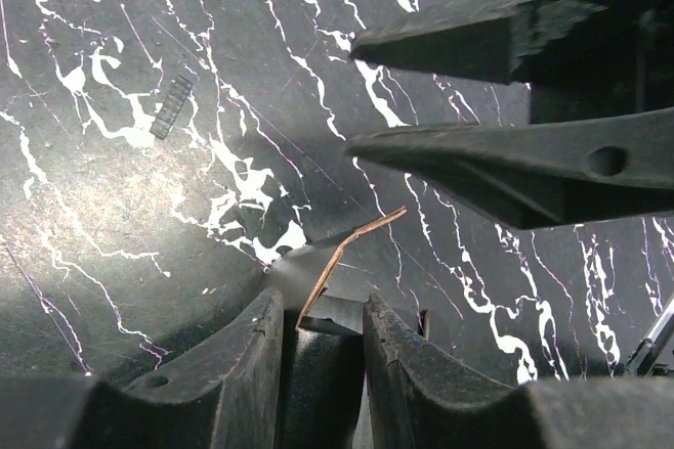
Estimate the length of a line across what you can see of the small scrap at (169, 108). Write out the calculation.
Physical span ≈ 2.9 cm
Edges: (156, 136), (185, 78)
Span in the image = √((185 − 156)² + (136 − 78)²) = 65 px
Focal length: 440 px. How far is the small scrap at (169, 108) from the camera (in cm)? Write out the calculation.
Depth = focal length × physical span / span in the image = 440 × 2.9 / 65 = 19.6 cm
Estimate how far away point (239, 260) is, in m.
0.202
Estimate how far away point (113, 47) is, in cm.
18.0
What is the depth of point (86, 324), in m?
0.168
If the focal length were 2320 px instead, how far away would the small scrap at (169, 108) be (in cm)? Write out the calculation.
Depth = focal length × physical span / span in the image = 2320 × 2.9 / 65 = 103.5 cm
